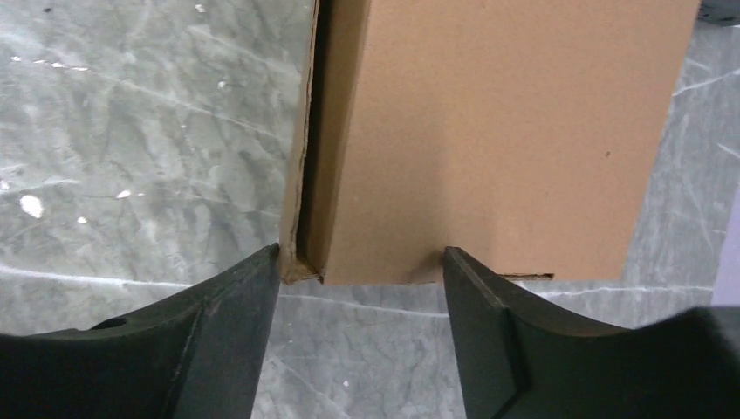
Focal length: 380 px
**I need to know whether the box seen at [506, 131] is less than 3 centimetres from the hand's fingertips. Return JSON.**
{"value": false}

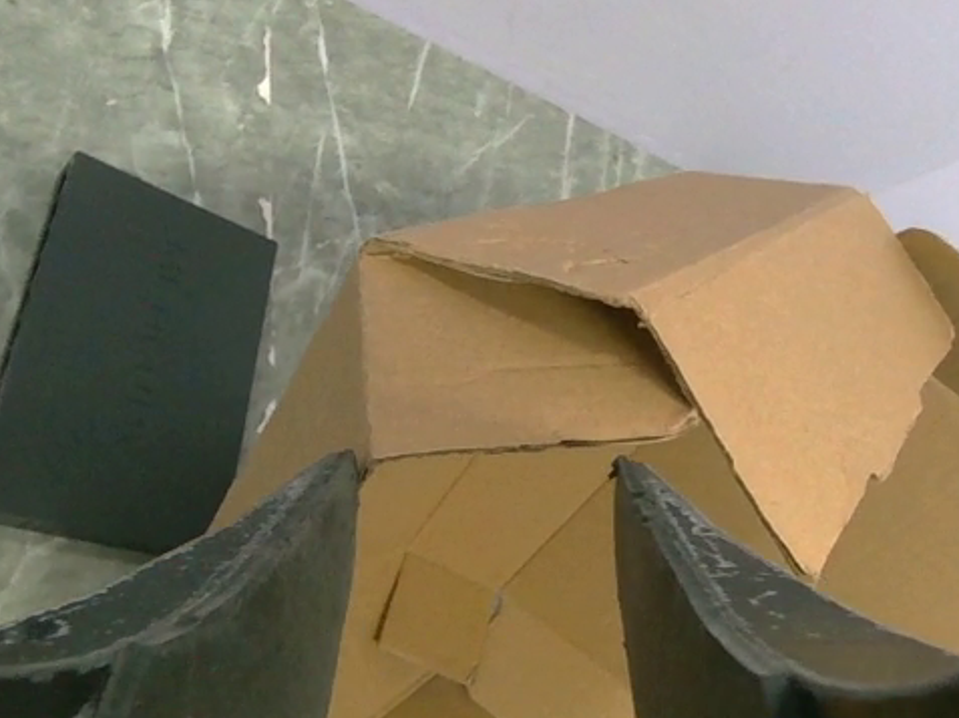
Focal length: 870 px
**I need to know whether the flat black box seen at [125, 356] is less than 63 centimetres from the hand's fingertips. Return JSON.**
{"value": true}

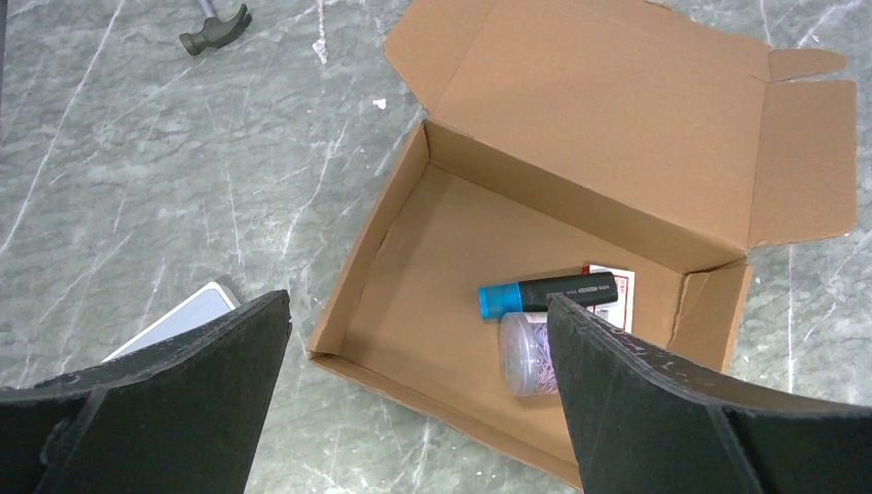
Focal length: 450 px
**I need to know whether the blue cap seen at [501, 302] is less than 30 centimetres from the hand's fingertips. Return JSON.**
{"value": true}

